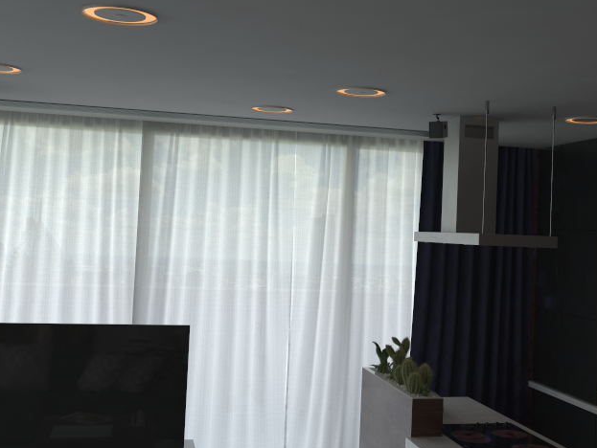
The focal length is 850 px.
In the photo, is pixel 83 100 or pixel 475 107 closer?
pixel 475 107

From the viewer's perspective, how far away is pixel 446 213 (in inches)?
199

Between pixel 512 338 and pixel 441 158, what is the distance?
1.51 m

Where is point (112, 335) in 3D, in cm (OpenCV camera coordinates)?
(-100, 60, 467)

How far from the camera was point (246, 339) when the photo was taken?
6.12 m

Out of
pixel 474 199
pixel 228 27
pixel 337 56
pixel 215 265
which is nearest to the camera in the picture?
pixel 228 27

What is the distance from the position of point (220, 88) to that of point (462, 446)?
2.22 meters

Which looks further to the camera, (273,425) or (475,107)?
(273,425)

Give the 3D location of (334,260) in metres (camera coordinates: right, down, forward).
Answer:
(0.27, 0.27, 6.29)

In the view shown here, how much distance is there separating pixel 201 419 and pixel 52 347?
1.74m

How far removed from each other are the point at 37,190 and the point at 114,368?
174 cm

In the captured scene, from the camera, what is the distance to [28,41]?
137 inches

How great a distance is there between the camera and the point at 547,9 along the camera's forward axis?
2.54 m

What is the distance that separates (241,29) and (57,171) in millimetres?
3249

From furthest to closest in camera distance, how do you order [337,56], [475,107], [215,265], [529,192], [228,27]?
[529,192] > [215,265] > [475,107] > [337,56] > [228,27]

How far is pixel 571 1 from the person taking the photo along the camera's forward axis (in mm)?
2445

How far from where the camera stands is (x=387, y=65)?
355 centimetres

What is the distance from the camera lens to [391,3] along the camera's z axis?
2585 mm

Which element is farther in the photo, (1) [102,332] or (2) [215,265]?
(2) [215,265]

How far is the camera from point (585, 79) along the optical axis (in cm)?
363

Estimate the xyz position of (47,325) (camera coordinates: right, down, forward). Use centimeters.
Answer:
(-132, 54, 460)

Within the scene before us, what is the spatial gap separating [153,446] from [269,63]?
2270 millimetres

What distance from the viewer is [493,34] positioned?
291 centimetres
